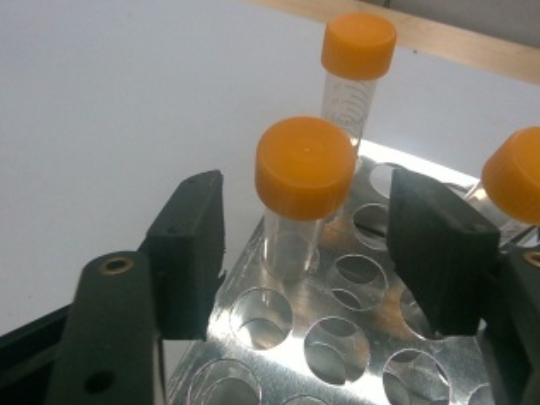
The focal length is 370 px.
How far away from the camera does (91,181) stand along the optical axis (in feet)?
0.747

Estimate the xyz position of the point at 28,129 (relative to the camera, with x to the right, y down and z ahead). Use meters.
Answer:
(-0.161, -0.049, 0.250)

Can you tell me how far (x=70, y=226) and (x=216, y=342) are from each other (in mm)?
142

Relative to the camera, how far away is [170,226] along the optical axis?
3.05 inches

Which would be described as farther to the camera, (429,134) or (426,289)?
(429,134)

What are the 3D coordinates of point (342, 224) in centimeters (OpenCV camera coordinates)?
(2.6, 0.8, 13.1)

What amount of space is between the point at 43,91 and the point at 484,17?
82.48 inches

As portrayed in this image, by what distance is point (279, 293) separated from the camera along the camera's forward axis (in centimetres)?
11.6

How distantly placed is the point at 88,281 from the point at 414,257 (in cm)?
7.0

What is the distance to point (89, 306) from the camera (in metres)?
0.061

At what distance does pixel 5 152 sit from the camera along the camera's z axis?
0.237 m

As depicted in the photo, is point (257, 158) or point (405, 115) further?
point (405, 115)

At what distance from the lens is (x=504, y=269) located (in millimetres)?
69

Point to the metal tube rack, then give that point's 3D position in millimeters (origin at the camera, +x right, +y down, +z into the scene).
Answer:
(346, 332), at (23, 39, 110)

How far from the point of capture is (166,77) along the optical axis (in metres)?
0.288

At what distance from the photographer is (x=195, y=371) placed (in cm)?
10.2

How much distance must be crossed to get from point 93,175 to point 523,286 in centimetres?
22.9

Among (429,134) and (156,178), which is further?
(429,134)
